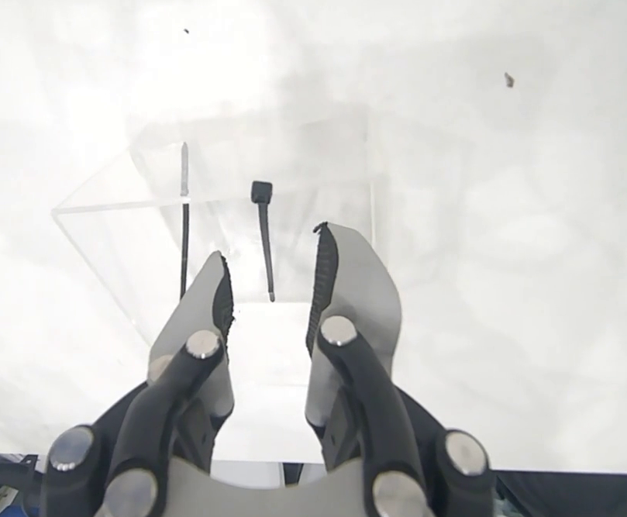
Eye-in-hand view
**What's the range from the camera to the point at (480,102)? Report lengths in cm.**
I'd say 10.1cm.

**Need the closer of the point at (506,426) and the point at (63,163) to the camera.**
The point at (63,163) is closer.

**How far from the camera would you say the point at (539,222) is? Report lengths in cm.**
12.5cm, roughly.

